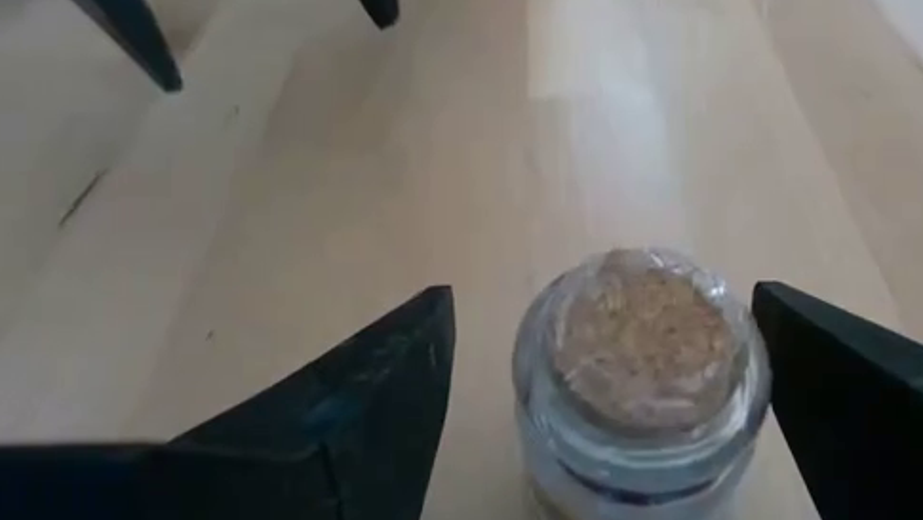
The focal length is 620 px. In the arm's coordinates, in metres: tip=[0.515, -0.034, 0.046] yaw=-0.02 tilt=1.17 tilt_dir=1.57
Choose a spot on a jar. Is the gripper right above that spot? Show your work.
Jar: at (644, 378)
Spot straight below the gripper: (603, 320)
Error right in the image ~ 0.004 m
Error up in the image ~ -0.019 m
Image right, in the arm's axes = (cos(yaw), sin(yaw)) = (cos(-0.02), sin(-0.02)) = (1.000, -0.020)
Image up, in the arm's axes = (-sin(yaw), cos(yaw)) = (0.020, 1.000)
Move = error right * image right + error up * image up = 0.004 * (1.000, -0.020) + (-0.019) * (0.020, 1.000) = (0.004, -0.019) m
Target = tip + move = (0.515, -0.034) + (0.004, -0.019) = (0.519, -0.053) m
Distance to move = sqrt(0.004**2 + (-0.019)**2) = 0.019 m
Lined up (within 0.02 m)? 0.019 < 0.02, so yes
